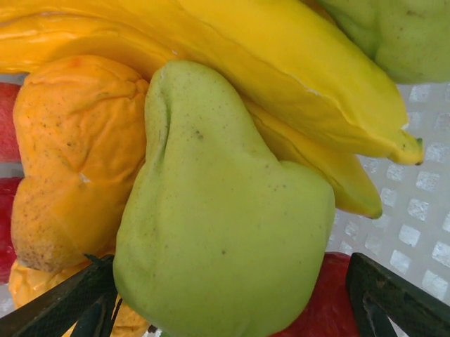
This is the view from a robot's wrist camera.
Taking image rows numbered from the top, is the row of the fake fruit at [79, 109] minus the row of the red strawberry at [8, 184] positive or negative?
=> negative
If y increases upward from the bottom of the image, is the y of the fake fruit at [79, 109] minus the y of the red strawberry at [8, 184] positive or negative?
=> positive
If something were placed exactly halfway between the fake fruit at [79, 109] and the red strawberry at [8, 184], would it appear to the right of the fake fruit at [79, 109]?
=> no
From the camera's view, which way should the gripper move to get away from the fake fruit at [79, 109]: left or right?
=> right
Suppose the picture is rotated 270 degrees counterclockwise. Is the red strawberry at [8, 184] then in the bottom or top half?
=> top
